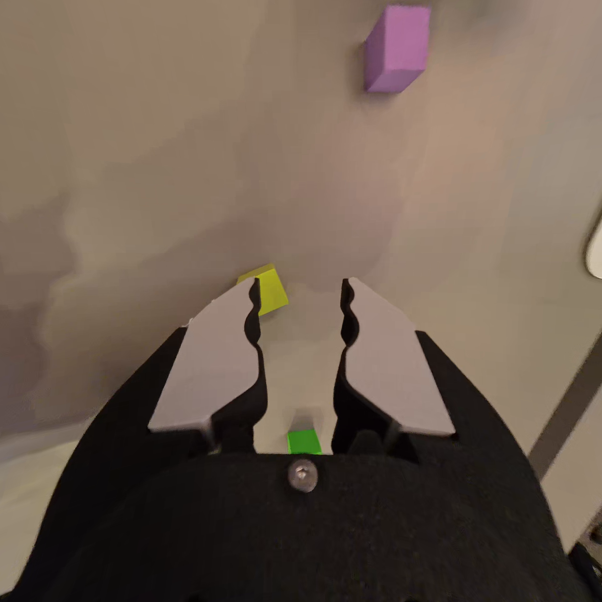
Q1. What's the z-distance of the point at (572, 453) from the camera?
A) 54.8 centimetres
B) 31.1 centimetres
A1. B) 31.1 centimetres

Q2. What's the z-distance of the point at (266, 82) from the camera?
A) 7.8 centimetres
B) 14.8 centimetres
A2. B) 14.8 centimetres

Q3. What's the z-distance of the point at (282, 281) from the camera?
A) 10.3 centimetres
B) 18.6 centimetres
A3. B) 18.6 centimetres

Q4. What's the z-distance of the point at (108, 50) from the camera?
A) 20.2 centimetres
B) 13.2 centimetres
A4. B) 13.2 centimetres

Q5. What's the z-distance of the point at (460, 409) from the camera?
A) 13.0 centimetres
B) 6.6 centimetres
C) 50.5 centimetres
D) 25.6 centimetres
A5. B) 6.6 centimetres

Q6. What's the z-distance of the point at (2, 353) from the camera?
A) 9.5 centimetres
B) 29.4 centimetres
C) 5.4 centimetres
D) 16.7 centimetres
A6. D) 16.7 centimetres

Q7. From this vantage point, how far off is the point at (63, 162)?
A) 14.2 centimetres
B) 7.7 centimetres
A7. A) 14.2 centimetres

